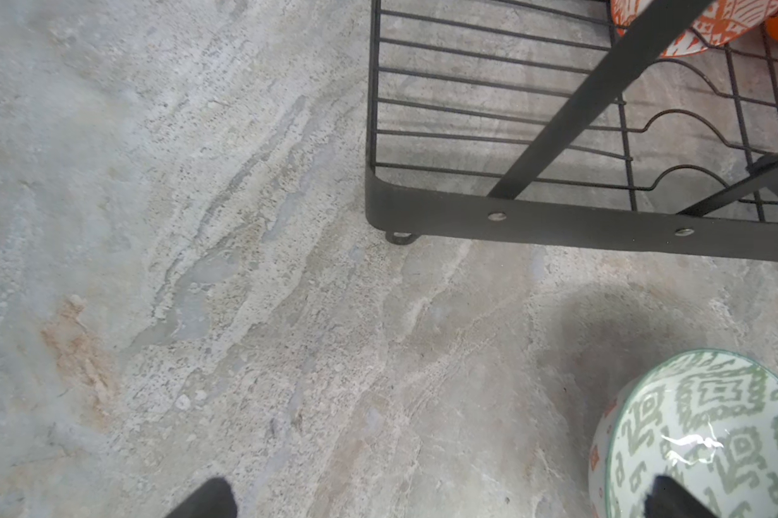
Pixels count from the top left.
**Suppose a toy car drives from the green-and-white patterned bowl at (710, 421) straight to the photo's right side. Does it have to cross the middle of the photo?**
no

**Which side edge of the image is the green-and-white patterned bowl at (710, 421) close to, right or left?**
right

